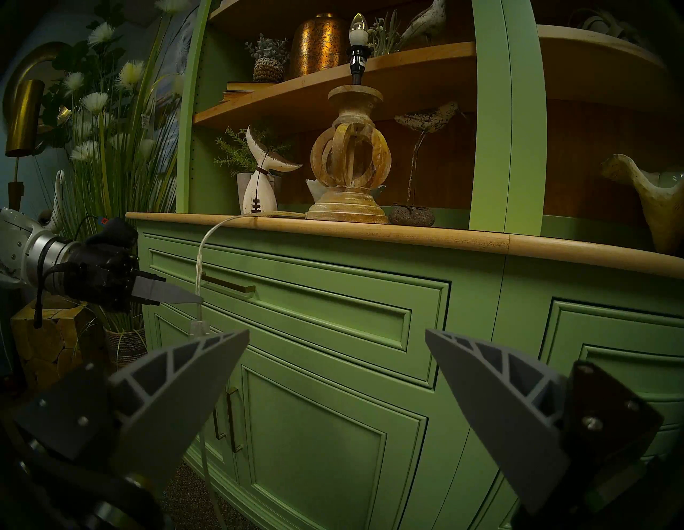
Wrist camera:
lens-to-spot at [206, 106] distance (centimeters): 80.6
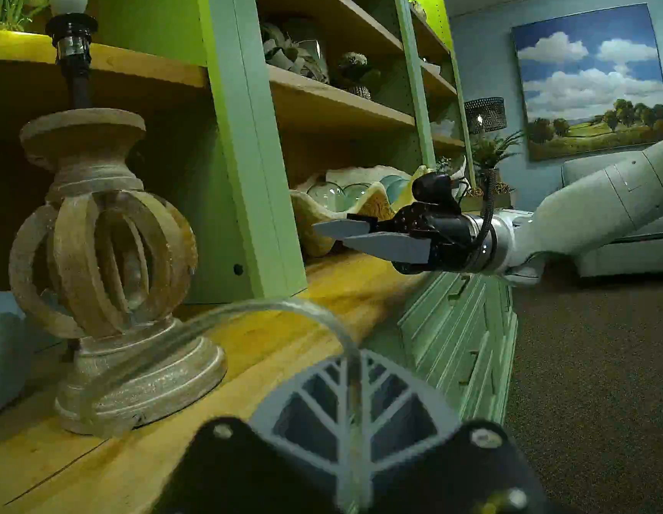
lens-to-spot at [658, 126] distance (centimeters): 253.6
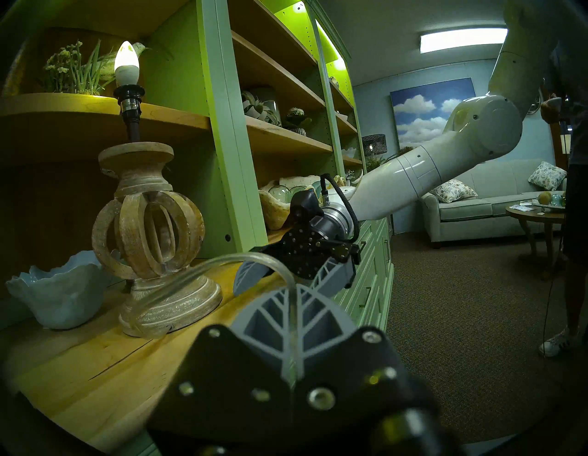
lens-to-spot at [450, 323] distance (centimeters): 119.9
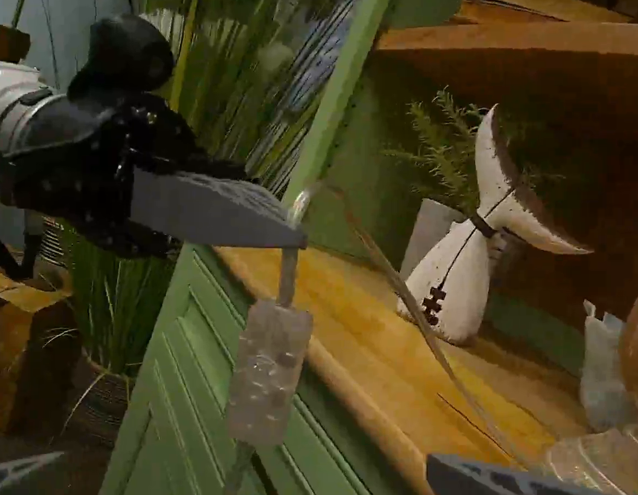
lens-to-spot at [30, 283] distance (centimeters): 132.5
